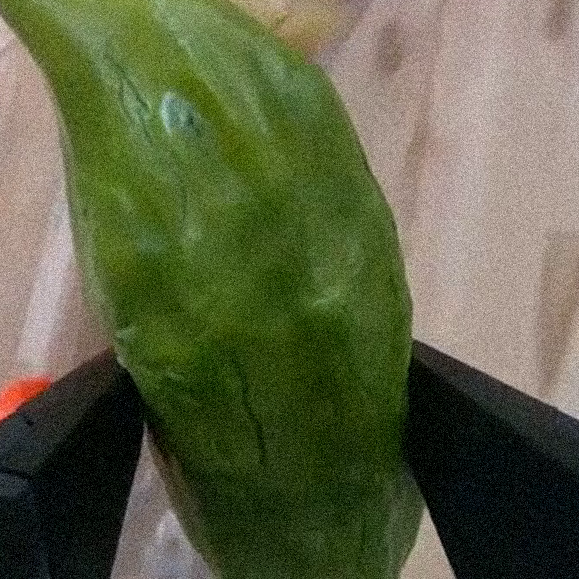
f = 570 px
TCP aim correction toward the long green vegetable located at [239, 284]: left by 0.3 inches, then up by 1.1 inches
